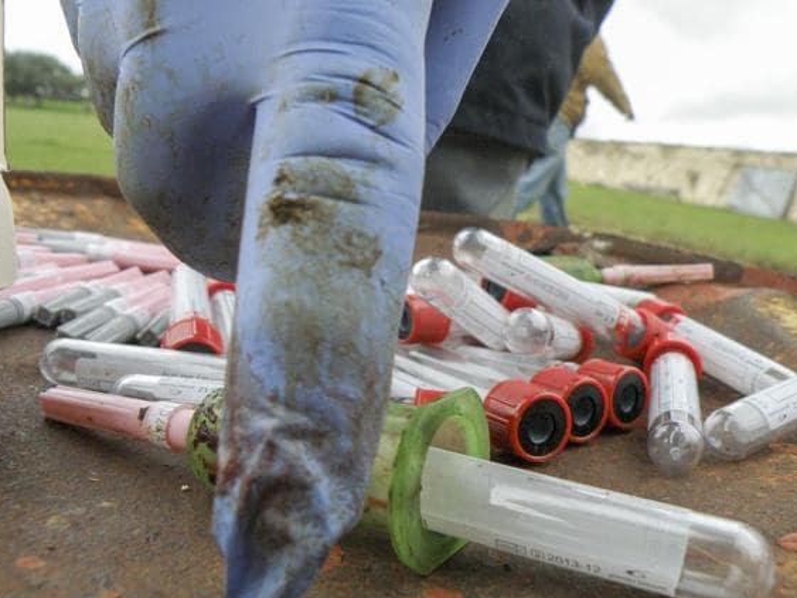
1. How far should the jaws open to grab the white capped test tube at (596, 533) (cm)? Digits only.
1.5
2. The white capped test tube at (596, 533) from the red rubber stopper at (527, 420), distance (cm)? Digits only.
4.7
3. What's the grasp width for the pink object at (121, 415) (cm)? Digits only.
0.8
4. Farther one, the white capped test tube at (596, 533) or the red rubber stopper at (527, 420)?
red rubber stopper
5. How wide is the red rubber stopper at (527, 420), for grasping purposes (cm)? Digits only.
2.0
